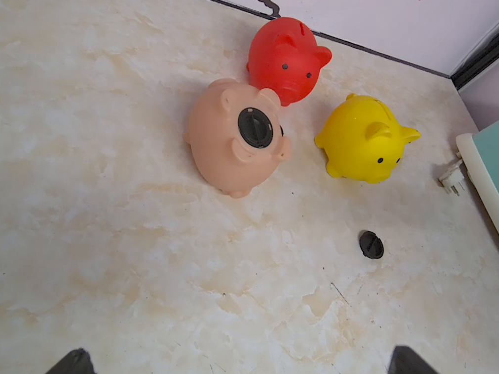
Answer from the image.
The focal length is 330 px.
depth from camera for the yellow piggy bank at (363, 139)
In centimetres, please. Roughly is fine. The depth is 44 centimetres.
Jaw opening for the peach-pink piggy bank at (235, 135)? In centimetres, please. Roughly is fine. Somewhere near 11 centimetres.
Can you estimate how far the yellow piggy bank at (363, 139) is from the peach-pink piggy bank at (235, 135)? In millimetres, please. Looks like 199 millimetres.
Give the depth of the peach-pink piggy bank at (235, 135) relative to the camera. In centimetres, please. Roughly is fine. I'd estimate 33 centimetres.
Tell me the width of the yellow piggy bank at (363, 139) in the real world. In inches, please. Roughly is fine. That'd be about 4 inches.
